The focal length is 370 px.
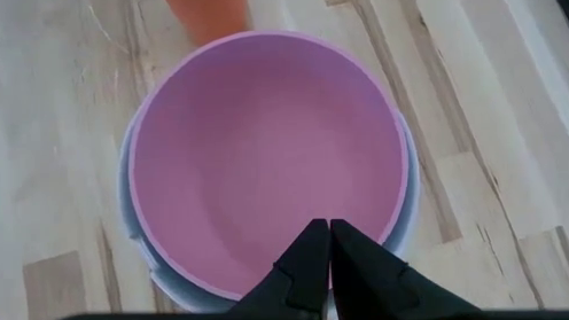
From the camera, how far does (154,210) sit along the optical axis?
21.0 cm

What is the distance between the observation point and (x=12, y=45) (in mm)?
350

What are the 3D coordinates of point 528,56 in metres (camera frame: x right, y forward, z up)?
(0.235, 0.351, 0.099)

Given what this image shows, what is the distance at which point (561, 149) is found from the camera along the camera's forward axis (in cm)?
32.6

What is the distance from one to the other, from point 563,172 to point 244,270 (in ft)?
0.97

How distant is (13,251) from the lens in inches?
11.79

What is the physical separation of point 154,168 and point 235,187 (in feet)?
0.19

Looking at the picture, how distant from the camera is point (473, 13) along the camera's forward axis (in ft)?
1.19

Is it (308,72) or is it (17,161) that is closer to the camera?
(308,72)

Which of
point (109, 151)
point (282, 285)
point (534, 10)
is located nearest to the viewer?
point (282, 285)

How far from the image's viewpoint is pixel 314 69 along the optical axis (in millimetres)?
228

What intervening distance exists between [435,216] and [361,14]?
203mm

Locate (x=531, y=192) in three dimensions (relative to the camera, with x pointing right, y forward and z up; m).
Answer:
(0.216, 0.315, -0.028)

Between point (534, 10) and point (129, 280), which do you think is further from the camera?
point (534, 10)

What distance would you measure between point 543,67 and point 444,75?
0.10m

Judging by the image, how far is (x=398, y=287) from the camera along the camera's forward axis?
6.4 cm

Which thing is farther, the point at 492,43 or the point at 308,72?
the point at 492,43

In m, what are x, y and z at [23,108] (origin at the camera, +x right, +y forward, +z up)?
(-0.229, 0.333, 0.045)

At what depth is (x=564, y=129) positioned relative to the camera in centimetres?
33.1

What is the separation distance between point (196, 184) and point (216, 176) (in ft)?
0.05

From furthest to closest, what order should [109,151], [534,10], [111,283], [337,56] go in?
[534,10] → [109,151] → [111,283] → [337,56]

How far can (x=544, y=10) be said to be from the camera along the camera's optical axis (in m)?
0.37
